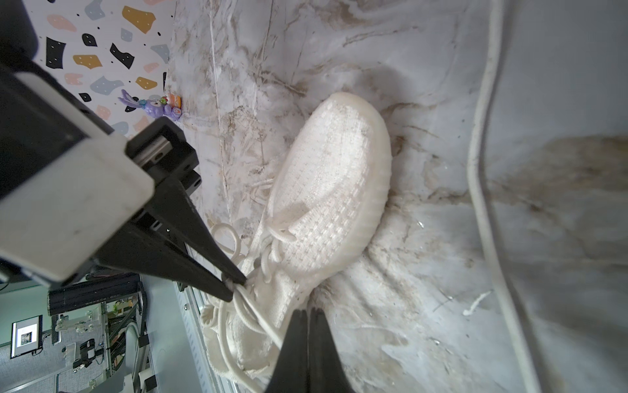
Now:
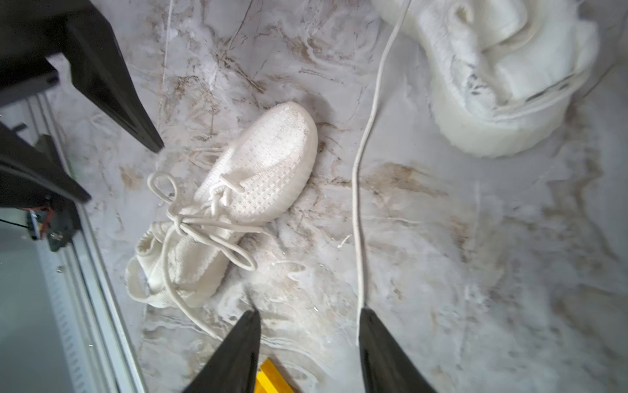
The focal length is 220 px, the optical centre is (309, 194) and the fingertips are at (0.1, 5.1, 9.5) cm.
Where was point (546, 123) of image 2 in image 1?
out of view
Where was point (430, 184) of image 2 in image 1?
out of view
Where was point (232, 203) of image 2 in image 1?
[285, 257]
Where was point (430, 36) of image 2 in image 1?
out of view
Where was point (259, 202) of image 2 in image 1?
[319, 251]
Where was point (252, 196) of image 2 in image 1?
[308, 244]
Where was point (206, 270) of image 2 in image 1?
[273, 343]
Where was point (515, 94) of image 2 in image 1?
out of view
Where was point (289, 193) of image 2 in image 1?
[359, 229]
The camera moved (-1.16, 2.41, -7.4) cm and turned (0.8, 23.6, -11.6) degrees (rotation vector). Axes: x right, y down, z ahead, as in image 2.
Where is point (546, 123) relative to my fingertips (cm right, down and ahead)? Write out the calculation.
Same point in image 1: out of view, so can't triangulate
Estimated depth ≈ 13.6 cm
Right of the camera ≈ 14.7 cm
Down from the camera ≈ -4.1 cm
From the fingertips = (right, down, depth) - fingertips = (14.7, -4.1, 13.6) - (0.1, 5.1, 9.5) = (14.6, -9.2, 4.1) cm
If I closed now, would that point be between the fingertips? no
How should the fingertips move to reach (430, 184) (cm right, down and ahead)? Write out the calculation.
Same point in image 1: out of view, so can't triangulate
Estimated depth ≈ 18.8 cm
Right of the camera = (x - centre x) · depth / focal length = (430 - 309) · 18.8 / 220 = 10.3 cm
Down from the camera = (y - centre y) · depth / focal length = (184 - 194) · 18.8 / 220 = -0.9 cm
From the fingertips = (right, down, depth) - fingertips = (10.3, -0.9, 18.8) - (0.1, 5.1, 9.5) = (10.2, -6.0, 9.3) cm
If I closed now, would that point be between the fingertips? no
